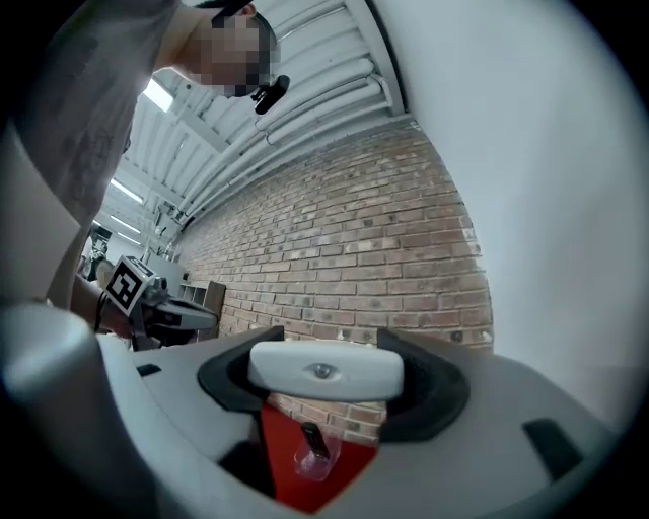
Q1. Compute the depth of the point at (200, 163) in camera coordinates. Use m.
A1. It's roughly 1.677m from the lens.

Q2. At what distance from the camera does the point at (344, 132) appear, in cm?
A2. 110.5cm or so.

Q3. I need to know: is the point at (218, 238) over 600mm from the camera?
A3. Yes.

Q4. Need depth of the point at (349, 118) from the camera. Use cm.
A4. That's 92.6cm.

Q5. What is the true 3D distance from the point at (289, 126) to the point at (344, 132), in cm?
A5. Around 46.4cm, point to point.

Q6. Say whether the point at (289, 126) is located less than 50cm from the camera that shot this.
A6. No.

